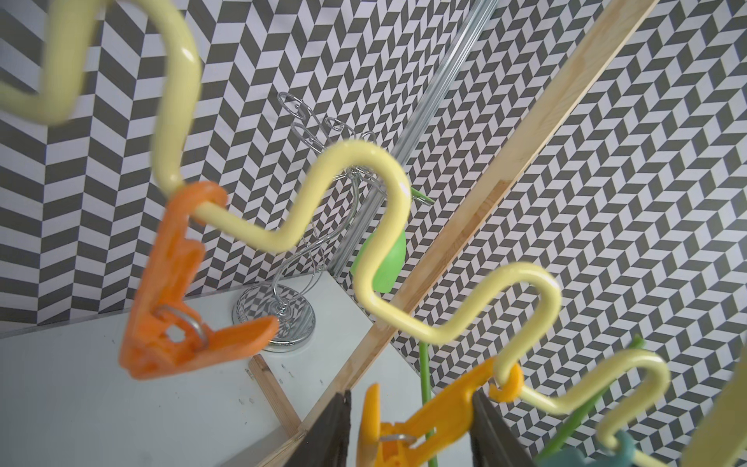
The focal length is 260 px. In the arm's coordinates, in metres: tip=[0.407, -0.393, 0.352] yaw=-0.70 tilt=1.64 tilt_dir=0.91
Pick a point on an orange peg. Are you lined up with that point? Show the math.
Orange peg: at (156, 304)
Where the gripper would land if lowered vertically: (384, 412)
Gap right in the picture ~ -0.086 m
Gap up in the picture ~ 0.006 m
Picture right, in the arm's axes = (cos(yaw), sin(yaw)) = (cos(-0.70), sin(-0.70)) = (0.765, -0.644)
Picture up, in the arm's axes = (-sin(yaw), cos(yaw)) = (0.644, 0.765)
Move = gap right * picture right + gap up * picture up = -0.086 * (0.765, -0.644) + 0.006 * (0.644, 0.765) = (-0.062, 0.060) m
Goal = tip + move = (0.407, -0.393) + (-0.062, 0.060) = (0.345, -0.333) m
Distance to move = sqrt((-0.062)**2 + 0.060**2) = 0.086 m
Lined up (within 0.02 m)? 0.086 >= 0.02, so no
